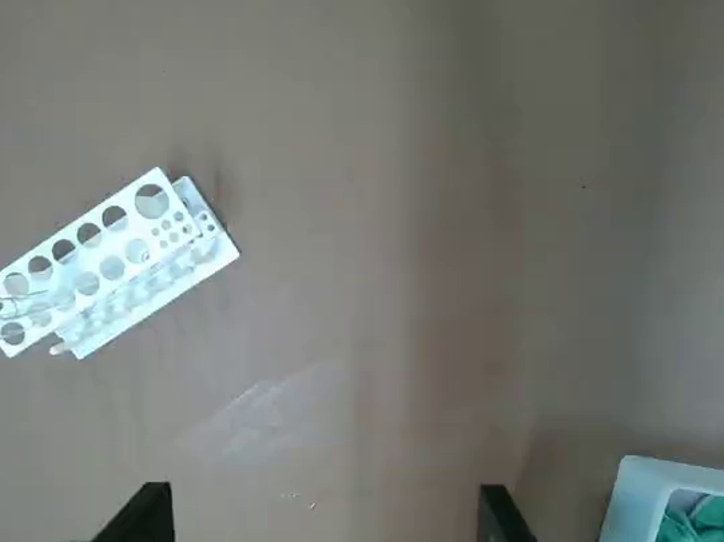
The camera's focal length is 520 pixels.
| the white test tube rack seen at (94, 283) vertical misalignment, end effector frame | up: 0.047 m |
| fingertips to the white test tube rack seen at (94, 283) along approach axis | 0.317 m |
| L/R of the white test tube rack seen at (94, 283) w.r.t. gripper | left |
